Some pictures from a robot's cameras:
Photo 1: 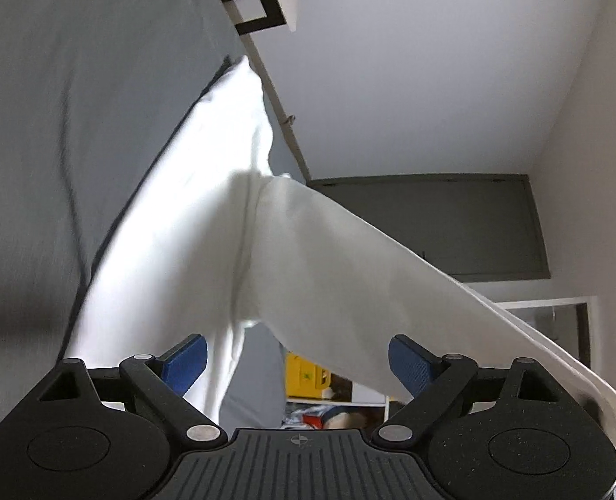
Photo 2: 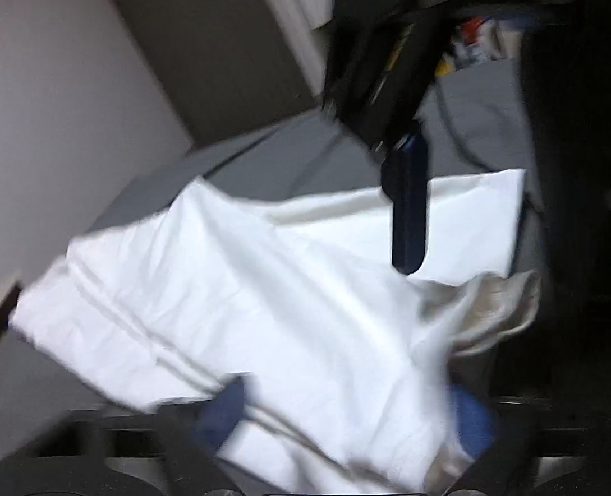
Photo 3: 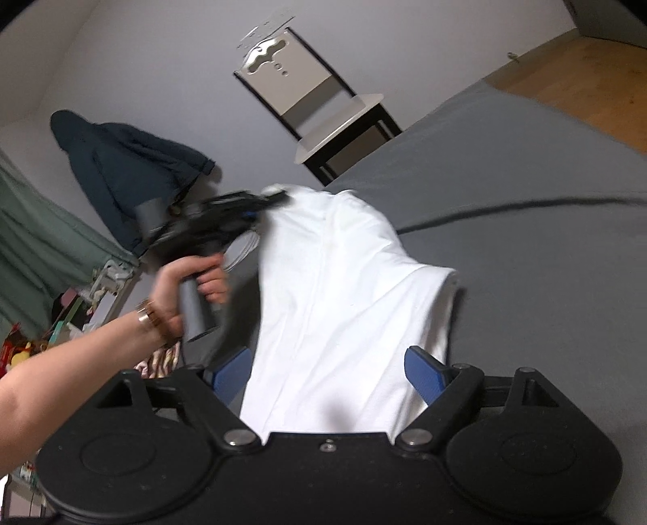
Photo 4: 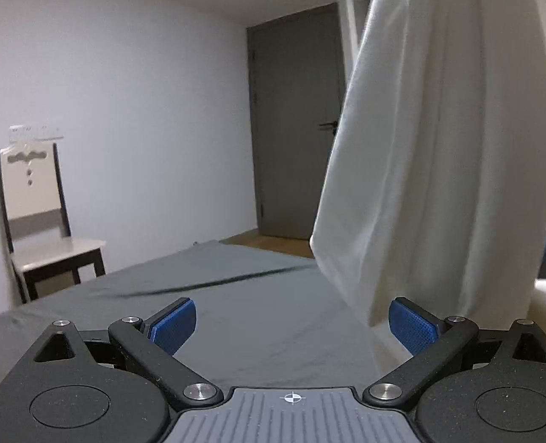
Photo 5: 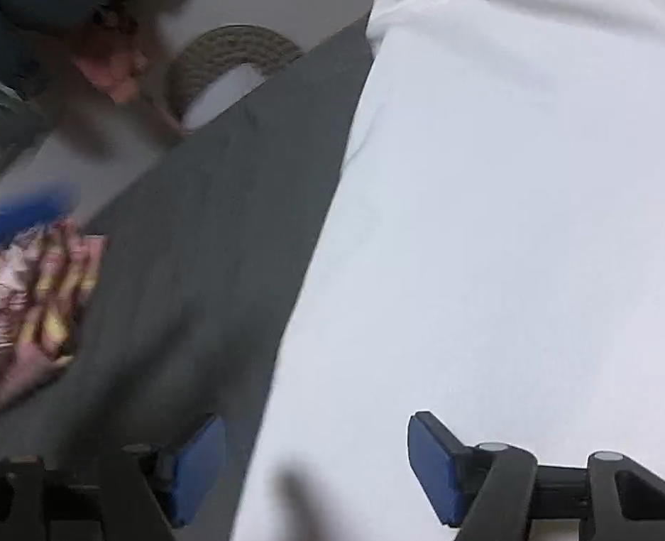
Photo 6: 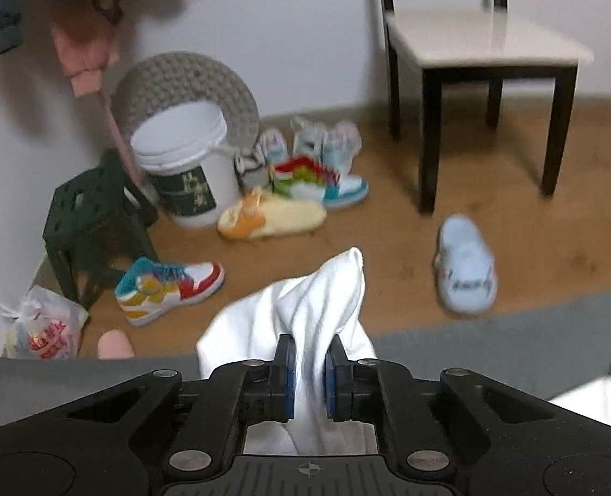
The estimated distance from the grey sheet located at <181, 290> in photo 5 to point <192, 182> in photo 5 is 0.137 m.
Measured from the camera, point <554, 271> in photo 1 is 1.995 m away.
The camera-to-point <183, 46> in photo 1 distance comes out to 0.258 m.
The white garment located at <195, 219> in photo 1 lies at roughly 0.282 m from the camera.
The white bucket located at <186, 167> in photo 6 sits 0.946 m from the camera.
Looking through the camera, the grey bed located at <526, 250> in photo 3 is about 0.193 m away.
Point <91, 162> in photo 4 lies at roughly 1.538 m from the camera.
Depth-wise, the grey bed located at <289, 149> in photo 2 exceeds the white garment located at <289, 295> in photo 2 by 0.265 m.
